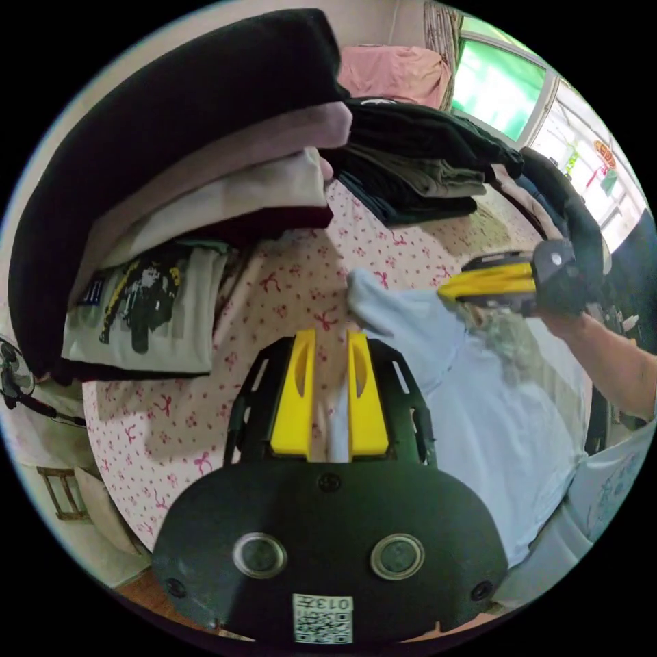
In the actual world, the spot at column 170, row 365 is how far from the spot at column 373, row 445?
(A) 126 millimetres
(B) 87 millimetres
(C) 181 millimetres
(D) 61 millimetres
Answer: C
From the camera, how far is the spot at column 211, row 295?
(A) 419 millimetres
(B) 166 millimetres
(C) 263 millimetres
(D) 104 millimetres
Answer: B
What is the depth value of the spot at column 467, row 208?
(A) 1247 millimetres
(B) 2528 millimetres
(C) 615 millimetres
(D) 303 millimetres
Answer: D
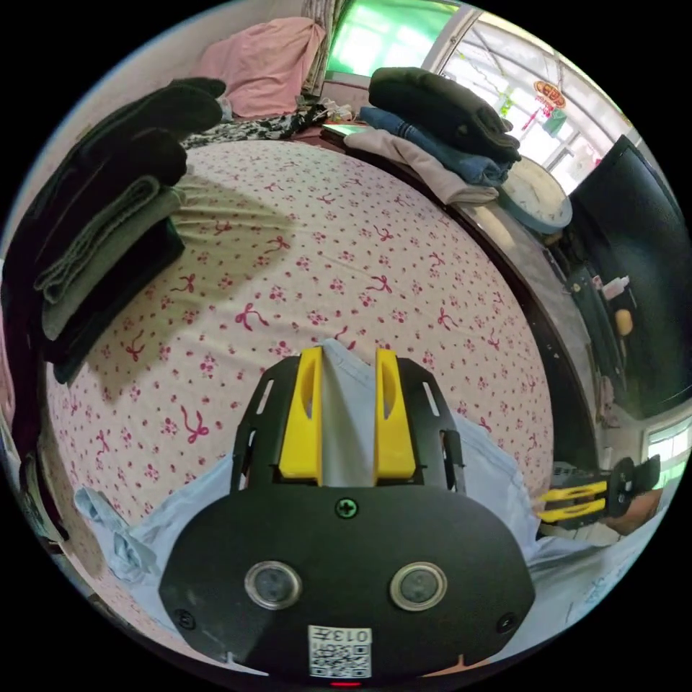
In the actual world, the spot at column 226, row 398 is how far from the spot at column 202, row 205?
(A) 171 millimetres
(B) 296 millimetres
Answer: B
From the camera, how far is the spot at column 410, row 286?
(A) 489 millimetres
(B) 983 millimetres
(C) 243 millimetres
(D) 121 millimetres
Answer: C
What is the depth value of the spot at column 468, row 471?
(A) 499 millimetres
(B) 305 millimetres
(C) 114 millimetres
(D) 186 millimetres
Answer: D
